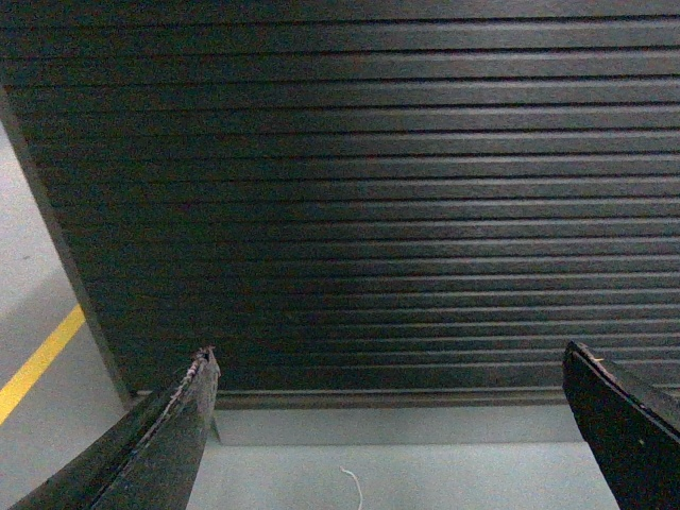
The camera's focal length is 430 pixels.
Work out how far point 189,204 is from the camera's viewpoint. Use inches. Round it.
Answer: 17in or so.
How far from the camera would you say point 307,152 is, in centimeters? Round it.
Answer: 40cm, roughly.
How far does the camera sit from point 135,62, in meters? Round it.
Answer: Close to 0.36m.
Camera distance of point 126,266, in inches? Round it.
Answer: It's 19in away.
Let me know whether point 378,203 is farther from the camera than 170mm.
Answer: yes
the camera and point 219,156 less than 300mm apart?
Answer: no
